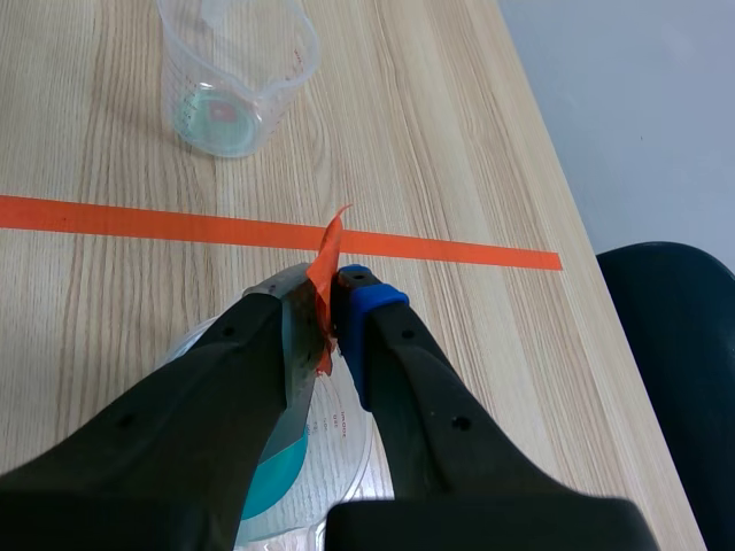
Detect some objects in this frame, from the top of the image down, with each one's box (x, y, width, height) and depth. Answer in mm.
- clear measuring cup: [157, 0, 162, 157], 361 mm
- black chair: [597, 242, 138, 309], 465 mm

